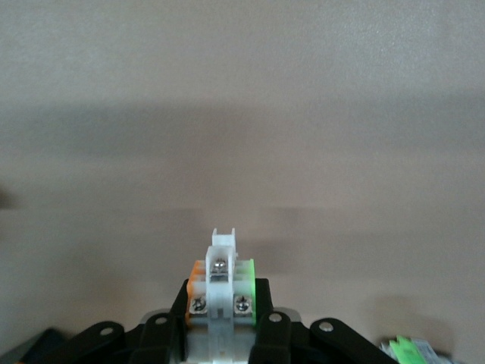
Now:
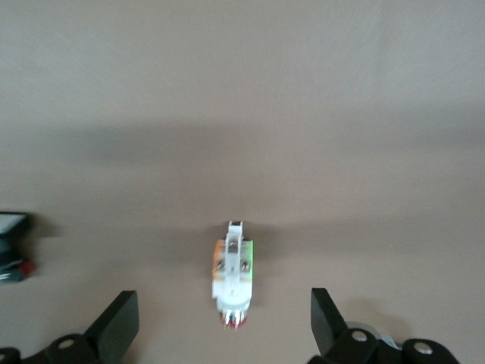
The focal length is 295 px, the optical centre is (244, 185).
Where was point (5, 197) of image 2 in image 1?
out of view
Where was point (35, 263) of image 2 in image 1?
out of view
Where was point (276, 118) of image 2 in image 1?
[304, 52]
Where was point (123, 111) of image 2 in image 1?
[96, 36]
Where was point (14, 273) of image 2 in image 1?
out of view
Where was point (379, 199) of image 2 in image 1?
[431, 169]
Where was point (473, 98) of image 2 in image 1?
out of view
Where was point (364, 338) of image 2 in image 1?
on the gripper
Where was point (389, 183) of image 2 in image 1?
[447, 148]
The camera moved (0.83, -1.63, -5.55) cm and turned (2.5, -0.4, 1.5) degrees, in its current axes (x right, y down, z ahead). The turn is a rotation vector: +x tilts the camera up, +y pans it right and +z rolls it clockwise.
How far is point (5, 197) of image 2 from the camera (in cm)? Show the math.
In image 1: out of view, so can't triangulate
Estimated depth ~ 24.2 cm
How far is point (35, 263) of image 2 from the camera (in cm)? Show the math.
In image 1: out of view, so can't triangulate
Estimated depth ~ 26.1 cm
